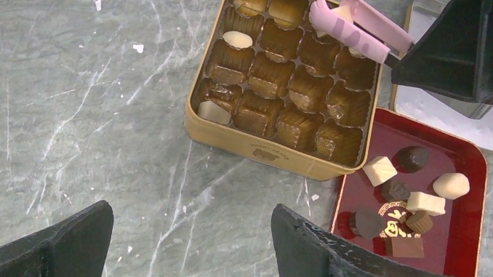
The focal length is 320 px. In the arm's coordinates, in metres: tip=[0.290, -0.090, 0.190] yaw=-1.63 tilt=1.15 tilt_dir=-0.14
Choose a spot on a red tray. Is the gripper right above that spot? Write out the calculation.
Red tray: at (451, 241)
Where the gripper would land: (166, 231)
Offset right in the image ≈ 0.326 m
Offset up in the image ≈ -0.006 m
Image right, in the arm's axes = (cos(yaw), sin(yaw)) = (cos(-1.63), sin(-1.63)) = (-0.059, -0.998)
Image up, in the arm's axes = (-sin(yaw), cos(yaw)) = (0.998, -0.059)
Move = offset right × image right + offset up × image up = 0.326 × (-0.059, -0.998) + (-0.006) × (0.998, -0.059) = (-0.025, -0.325) m
Target = tip + move = (0.290, -0.090) + (-0.025, -0.325) = (0.265, -0.415) m
Length of the move = √((-0.025)² + (-0.325)²) = 0.326 m
Lined up (within 0.02 m)? 0.326 ≥ 0.02, so no
